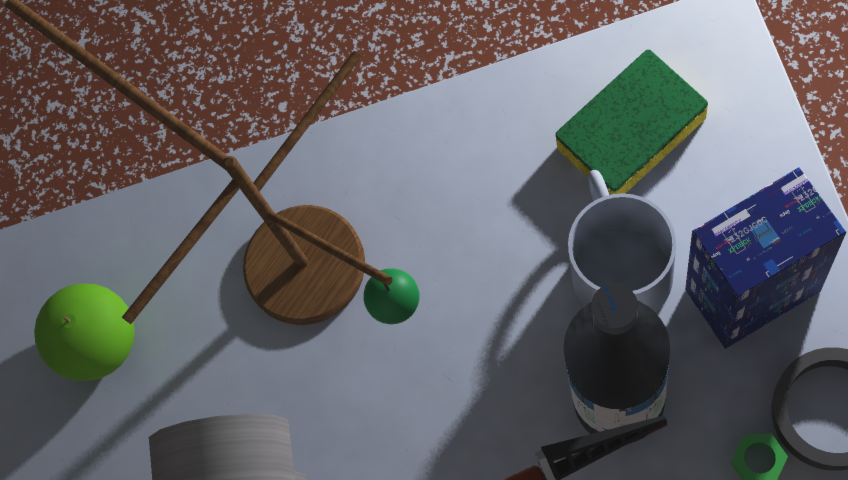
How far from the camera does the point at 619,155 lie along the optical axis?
4.199 feet

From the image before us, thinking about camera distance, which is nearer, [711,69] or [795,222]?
[795,222]

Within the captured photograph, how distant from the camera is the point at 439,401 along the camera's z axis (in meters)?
1.271

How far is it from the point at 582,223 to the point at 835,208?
227 mm

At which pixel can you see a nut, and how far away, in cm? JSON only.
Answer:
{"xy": [759, 442], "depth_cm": 120.6}

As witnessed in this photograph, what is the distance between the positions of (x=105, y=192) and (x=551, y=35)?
0.745m

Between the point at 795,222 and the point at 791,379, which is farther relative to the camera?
the point at 791,379

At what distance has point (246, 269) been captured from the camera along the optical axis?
131.6 centimetres

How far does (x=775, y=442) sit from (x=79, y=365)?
577 mm

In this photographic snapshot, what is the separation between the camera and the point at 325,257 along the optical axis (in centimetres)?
130.9

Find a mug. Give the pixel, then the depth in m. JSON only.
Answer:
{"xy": [622, 246], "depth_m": 1.287}

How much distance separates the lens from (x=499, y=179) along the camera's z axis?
1324 mm

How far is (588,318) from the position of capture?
3.439 ft

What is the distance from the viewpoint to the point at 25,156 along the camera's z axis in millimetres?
2407

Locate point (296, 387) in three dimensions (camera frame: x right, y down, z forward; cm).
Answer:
(-11.0, 12.7, 129.2)

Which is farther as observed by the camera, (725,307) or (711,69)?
(711,69)

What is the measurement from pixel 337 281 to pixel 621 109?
28.7 centimetres

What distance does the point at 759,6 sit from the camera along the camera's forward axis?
231.6 centimetres

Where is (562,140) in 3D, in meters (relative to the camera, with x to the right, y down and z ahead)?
(0.119, -0.086, 1.291)
